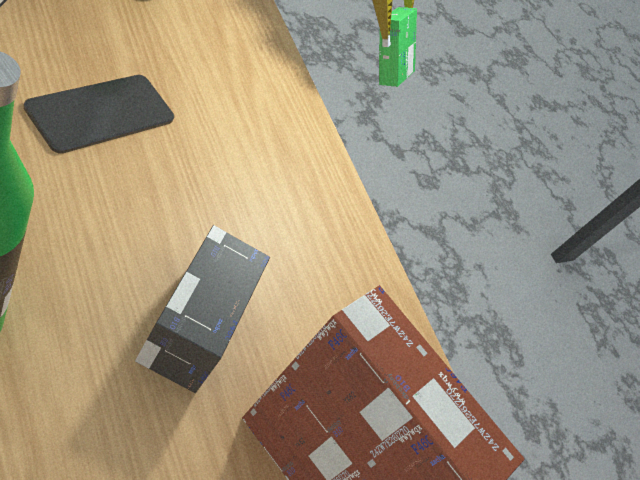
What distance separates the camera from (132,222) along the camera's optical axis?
79.1 centimetres

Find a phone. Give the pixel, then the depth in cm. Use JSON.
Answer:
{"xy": [97, 113], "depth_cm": 84.3}

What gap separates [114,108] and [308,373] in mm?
415

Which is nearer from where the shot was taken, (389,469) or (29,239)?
(389,469)

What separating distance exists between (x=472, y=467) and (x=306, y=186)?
463 mm

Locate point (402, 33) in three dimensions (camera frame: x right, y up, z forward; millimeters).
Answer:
(109, 274, 1007)

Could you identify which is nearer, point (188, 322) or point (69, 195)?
point (188, 322)

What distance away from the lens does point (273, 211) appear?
0.883m

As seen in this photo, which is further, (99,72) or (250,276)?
(99,72)

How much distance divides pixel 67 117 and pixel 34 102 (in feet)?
0.121

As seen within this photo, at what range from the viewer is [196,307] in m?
0.674

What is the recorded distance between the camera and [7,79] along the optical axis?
44.0 cm

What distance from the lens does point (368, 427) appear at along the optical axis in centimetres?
59.2

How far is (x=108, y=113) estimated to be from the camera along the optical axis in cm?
84.9

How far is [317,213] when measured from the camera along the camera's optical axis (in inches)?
35.86

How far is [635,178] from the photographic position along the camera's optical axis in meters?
2.633

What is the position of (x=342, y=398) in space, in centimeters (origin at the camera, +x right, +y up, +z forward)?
(1.8, -12.5, 60.1)

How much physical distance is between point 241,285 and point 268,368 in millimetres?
103
